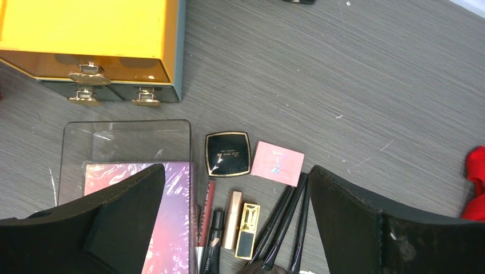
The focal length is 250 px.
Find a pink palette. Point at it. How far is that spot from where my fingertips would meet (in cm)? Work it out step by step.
Where the fingertips would meet: pixel (234, 170), depth ≈ 14.9 cm
Pink palette: pixel (278, 162), depth ≈ 37.1 cm
Forward = object depth - fingertip depth = 37.1 - 14.9 = 22.2 cm
Right of the fingertips ≈ 6.2 cm
Down from the fingertips ≈ 1.5 cm
Straight-line distance = √(forward² + right² + down²) = √(22.2² + 6.2² + 1.5²) = 23.1 cm
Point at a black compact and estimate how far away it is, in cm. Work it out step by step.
Location: (227, 148)
Opposite edges: (205, 155), (250, 152)
Apparent size = √((250 - 205)² + (155 - 152)²) = 45 px
Physical size ≈ 6.4 cm
Distance = focal length × physical size / apparent size = 250 × 6.4 / 45 = 35.6 cm
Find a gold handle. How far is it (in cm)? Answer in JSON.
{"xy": [147, 100], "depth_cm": 32.8}
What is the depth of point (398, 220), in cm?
6.6
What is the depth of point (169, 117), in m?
0.376
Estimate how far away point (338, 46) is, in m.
0.423
